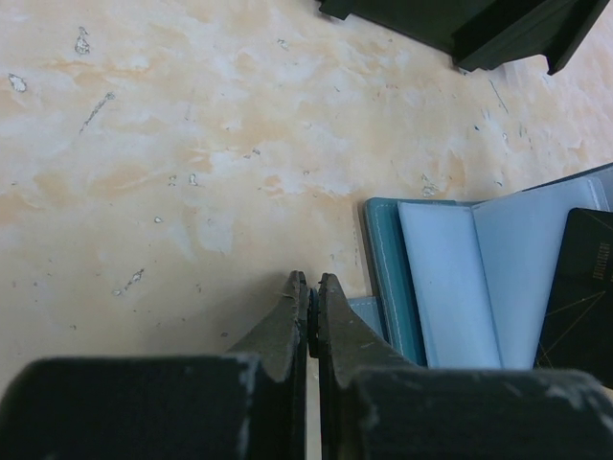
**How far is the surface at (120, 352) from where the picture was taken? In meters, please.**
~0.121 meters

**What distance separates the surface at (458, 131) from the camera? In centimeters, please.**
~22.5 centimeters

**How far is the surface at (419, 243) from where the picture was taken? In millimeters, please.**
~176 millimeters

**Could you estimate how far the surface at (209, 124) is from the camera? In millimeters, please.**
~154 millimeters

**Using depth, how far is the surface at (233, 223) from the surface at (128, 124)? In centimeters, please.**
~4.8 centimeters

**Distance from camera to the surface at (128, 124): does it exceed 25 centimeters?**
no

